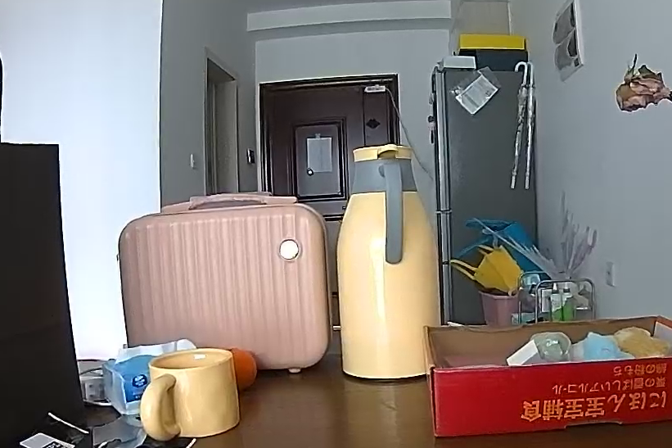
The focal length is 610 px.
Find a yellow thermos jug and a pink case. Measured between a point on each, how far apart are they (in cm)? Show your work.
Yellow thermos jug: pixel (390, 268), depth: about 78.2 cm
Pink case: pixel (224, 284), depth: about 81.3 cm
Gap across the image: about 23.2 cm
Depth gap = 81.3 - 78.2 = 3.1 cm
Distance = sqrt(gap across the image^2 + depth gap^2) = sqrt(23.2^2 + 3.1^2) = 23.4 cm
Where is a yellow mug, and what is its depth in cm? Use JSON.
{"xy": [193, 392], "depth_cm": 59.3}
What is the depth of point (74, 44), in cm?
264.2
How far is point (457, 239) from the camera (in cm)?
343.8
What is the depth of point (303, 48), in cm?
480.2
